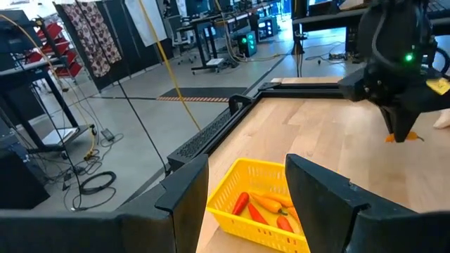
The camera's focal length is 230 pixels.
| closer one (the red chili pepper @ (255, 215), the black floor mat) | red chili pepper |
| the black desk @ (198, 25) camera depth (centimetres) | 397.7 |
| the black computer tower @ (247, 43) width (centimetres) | 36.5 |
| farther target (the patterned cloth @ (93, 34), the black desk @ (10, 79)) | patterned cloth |
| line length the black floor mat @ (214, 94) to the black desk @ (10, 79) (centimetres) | 219.6 |
